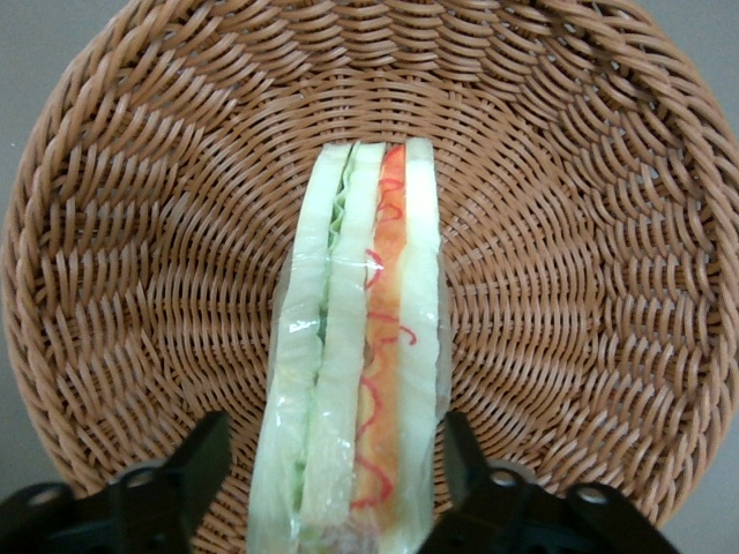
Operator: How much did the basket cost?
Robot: Can't tell from the photo.
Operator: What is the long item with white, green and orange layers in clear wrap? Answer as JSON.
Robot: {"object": "sandwich"}
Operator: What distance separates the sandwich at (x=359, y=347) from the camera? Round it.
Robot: 0.13 m
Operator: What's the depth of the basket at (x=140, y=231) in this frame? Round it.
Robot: 0.21 m
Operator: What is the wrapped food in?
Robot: The wrapped food is in a round wicker basket.
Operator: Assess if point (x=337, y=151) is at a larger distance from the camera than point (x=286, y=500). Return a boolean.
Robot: True
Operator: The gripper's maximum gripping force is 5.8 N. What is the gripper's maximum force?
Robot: The gripper's maximum gripping force is 5.8 N.
